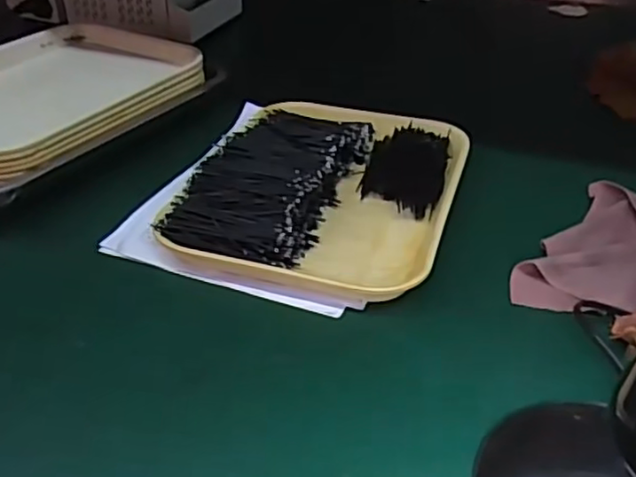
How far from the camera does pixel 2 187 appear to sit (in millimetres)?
511

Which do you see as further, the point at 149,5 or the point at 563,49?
the point at 563,49

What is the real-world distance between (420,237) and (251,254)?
0.144 m

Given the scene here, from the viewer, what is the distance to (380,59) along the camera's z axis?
1414 mm

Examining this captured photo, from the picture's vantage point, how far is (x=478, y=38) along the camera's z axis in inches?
53.08

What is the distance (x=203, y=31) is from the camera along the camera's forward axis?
2.867 ft

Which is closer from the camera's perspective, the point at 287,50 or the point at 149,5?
the point at 149,5

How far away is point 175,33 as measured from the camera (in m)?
0.871

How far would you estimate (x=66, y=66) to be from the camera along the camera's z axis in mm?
758

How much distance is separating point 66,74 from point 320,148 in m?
0.371

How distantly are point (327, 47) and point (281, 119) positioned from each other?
0.823 metres

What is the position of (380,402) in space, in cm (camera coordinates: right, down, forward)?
(3.8, 10.1, 39.9)

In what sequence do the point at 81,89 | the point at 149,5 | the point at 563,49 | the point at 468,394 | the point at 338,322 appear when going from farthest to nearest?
1. the point at 563,49
2. the point at 149,5
3. the point at 81,89
4. the point at 338,322
5. the point at 468,394

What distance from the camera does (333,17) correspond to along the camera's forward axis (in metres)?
1.388

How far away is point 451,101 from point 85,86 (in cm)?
84.1

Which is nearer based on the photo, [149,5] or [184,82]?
[184,82]

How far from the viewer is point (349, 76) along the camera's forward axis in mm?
1427

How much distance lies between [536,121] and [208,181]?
100.9 cm

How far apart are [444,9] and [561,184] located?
0.797 meters

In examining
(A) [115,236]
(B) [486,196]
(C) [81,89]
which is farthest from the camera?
(C) [81,89]

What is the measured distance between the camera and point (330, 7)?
4.521ft

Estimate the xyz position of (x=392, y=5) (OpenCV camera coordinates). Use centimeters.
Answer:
(15.5, -48.6, 137.4)

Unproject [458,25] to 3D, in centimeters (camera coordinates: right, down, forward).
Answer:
(28.6, -43.6, 134.8)
